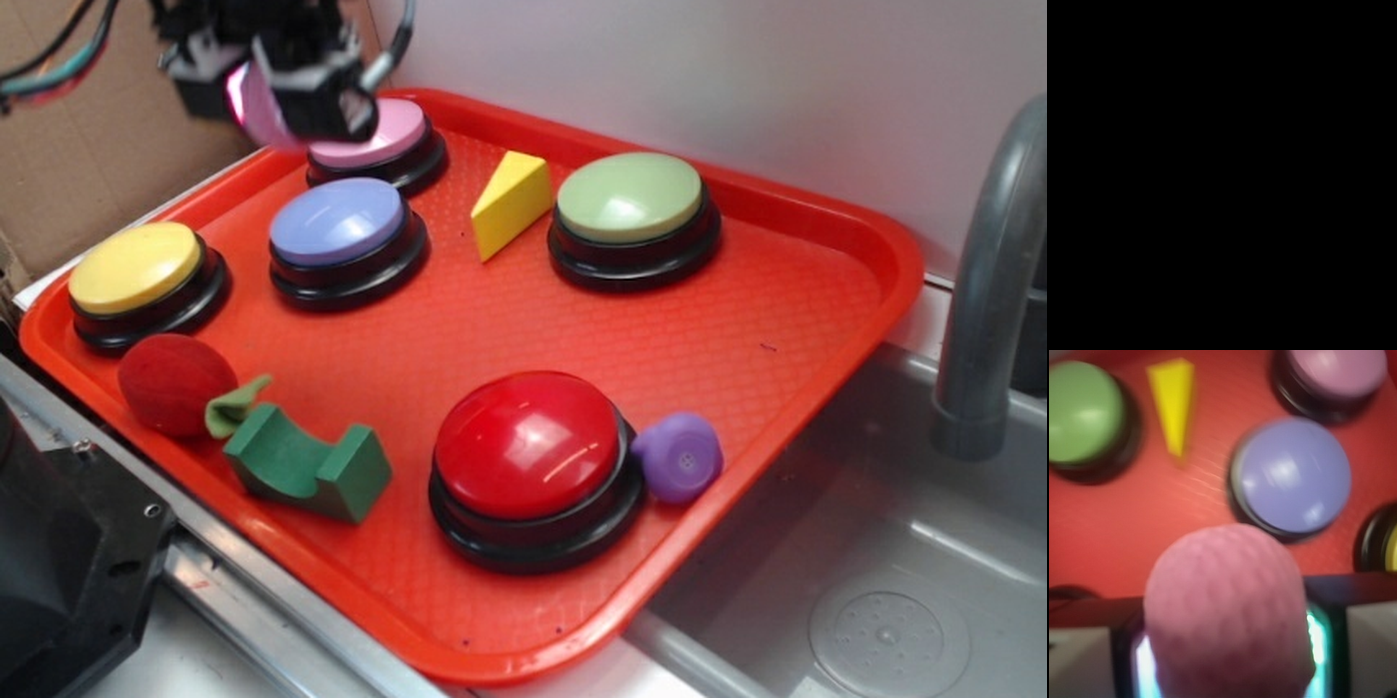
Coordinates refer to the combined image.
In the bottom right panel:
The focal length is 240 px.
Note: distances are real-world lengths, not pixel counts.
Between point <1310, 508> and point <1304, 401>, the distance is eight centimetres.
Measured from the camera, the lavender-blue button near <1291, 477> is fourteen centimetres away.
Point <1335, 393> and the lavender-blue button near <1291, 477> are seven centimetres apart.
